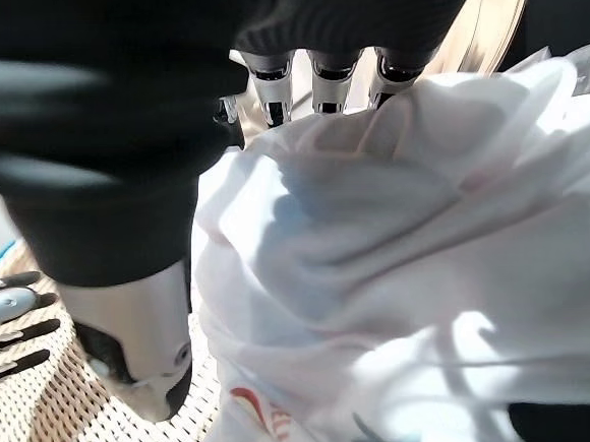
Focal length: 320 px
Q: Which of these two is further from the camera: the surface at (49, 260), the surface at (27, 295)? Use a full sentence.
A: Looking at the surface at (49, 260) and the surface at (27, 295), the one further back is the surface at (27, 295).
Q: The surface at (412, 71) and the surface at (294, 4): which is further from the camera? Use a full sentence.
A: Comparing how far the surface at (412, 71) and the surface at (294, 4) are from the camera, the farther is the surface at (412, 71).
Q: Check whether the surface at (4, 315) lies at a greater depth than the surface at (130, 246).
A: yes
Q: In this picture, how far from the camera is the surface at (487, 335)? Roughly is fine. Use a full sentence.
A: From the viewpoint of this photo, the surface at (487, 335) is 12 cm away.
